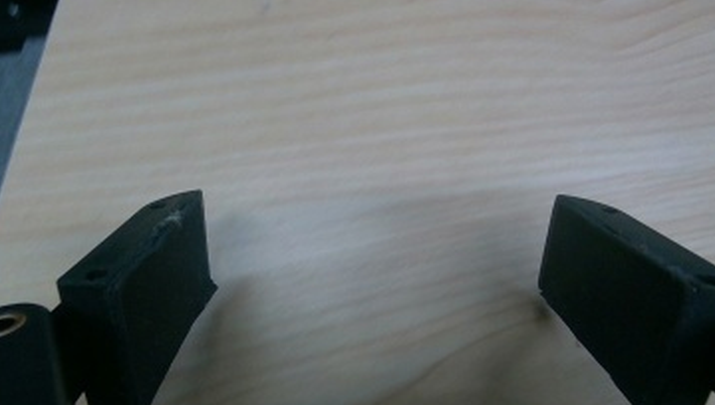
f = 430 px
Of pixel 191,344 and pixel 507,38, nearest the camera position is pixel 191,344.
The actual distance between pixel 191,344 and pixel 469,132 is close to 100 millimetres.
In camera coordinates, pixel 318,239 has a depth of 118 millimetres.
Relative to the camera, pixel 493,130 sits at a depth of 135 millimetres.
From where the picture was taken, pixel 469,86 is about 144 millimetres away.
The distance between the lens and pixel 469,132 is 135 millimetres.
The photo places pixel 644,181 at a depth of 126 millimetres.
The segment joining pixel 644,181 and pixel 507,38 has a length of 66 millimetres.
